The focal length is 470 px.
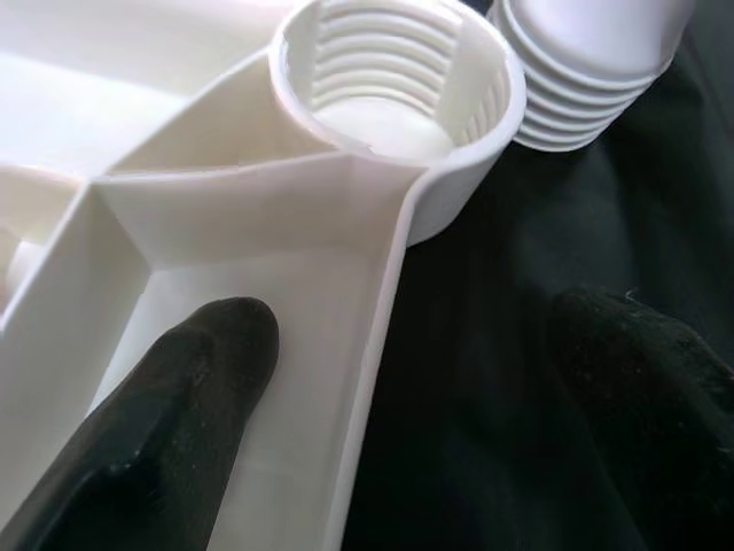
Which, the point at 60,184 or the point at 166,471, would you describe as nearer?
the point at 166,471

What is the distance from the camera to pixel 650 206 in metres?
0.130

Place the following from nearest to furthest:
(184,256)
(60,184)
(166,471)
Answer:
(166,471), (60,184), (184,256)

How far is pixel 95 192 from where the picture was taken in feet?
0.272

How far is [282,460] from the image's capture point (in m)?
0.089

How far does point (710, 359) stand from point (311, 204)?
0.074 meters

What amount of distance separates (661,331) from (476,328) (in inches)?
1.65

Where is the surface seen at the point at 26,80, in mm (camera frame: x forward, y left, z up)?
(130, 98, 55)

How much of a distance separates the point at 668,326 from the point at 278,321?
0.075m

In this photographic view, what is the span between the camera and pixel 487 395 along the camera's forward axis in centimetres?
10.2

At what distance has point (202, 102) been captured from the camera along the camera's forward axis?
0.095m

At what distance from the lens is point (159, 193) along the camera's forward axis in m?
0.087

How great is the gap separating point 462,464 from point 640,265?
7.0 cm

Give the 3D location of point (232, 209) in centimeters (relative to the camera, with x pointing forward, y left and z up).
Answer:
(9.5, 2.9, 1.4)

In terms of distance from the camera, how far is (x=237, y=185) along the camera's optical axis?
8.9 centimetres

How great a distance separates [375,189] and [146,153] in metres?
0.045

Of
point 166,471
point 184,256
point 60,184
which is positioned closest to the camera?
point 166,471

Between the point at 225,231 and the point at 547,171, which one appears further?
the point at 547,171

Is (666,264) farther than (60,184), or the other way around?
(666,264)

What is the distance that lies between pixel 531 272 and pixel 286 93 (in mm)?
72

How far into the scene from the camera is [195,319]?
8.5cm

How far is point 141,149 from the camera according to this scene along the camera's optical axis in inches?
3.43

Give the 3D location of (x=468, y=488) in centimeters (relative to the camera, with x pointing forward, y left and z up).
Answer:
(9.2, -1.9, -4.2)
